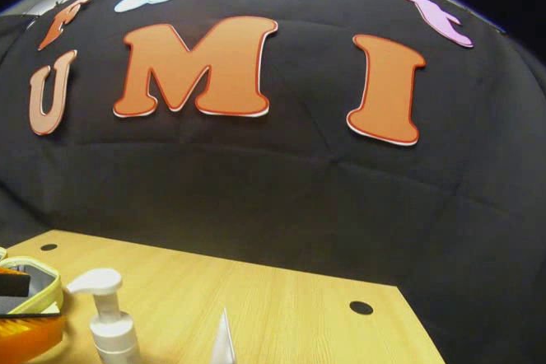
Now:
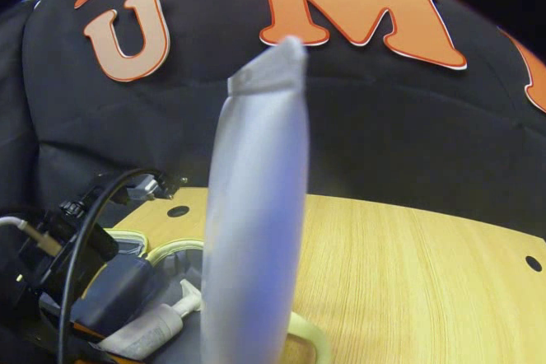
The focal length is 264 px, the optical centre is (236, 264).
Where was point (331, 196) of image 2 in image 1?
[165, 248]
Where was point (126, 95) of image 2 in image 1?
[36, 146]
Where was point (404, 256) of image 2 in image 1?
[182, 292]
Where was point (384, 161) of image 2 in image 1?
[193, 214]
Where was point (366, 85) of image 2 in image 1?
[177, 147]
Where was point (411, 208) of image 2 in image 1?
[226, 257]
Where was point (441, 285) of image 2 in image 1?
[203, 316]
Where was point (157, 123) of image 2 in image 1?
[49, 174]
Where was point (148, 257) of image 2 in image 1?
out of view
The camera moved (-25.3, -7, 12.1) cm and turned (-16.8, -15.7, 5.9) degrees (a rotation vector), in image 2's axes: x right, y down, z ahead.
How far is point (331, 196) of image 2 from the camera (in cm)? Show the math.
In image 1: (165, 248)
Lens distortion: too large to triangulate
Estimated depth: about 55.4 cm
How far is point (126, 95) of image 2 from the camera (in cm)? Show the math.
In image 1: (36, 146)
Lens distortion: too large to triangulate
Estimated depth: about 46.3 cm
